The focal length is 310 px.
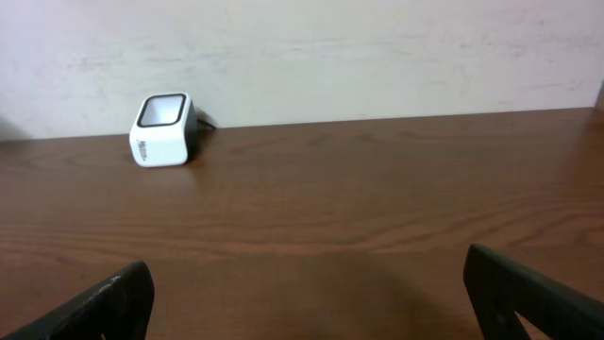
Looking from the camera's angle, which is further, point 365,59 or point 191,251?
point 365,59

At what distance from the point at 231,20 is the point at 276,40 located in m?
0.081

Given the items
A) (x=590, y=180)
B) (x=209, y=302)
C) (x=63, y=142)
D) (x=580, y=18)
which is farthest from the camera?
(x=63, y=142)

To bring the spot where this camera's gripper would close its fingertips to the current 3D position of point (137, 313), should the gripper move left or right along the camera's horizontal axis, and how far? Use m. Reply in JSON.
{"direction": "left", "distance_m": 0.045}

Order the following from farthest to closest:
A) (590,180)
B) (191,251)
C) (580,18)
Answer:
(580,18) → (590,180) → (191,251)

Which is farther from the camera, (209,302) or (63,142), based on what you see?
(63,142)

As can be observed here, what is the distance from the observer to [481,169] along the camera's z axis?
0.436 m

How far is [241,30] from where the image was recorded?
0.519 meters

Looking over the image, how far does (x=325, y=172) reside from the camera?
45.0 cm

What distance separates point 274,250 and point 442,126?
413 millimetres

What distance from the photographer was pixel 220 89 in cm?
57.4

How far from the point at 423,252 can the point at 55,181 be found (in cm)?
52.9

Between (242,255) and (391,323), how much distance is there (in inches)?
6.18

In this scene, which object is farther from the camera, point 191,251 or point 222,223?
point 222,223

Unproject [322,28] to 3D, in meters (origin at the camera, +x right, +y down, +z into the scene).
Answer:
(0.039, -0.234, 0.512)

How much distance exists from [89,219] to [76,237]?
0.107 ft

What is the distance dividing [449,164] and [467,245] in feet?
0.544

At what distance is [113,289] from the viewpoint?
0.076 metres

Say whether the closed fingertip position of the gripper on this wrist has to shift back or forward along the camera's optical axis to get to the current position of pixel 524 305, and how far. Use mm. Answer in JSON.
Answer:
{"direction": "back", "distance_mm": 26}

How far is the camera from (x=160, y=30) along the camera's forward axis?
0.524 m

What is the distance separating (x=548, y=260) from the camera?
294 mm

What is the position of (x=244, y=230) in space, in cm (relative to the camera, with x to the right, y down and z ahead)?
(-6.3, 7.1, 35.3)

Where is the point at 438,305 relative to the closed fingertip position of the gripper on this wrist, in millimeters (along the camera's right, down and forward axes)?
(119, 82, 165)

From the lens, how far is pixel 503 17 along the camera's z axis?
493 millimetres

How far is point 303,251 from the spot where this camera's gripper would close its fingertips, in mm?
232

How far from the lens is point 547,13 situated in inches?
19.21

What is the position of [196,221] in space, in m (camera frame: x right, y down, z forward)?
(-0.124, 0.064, 0.370)
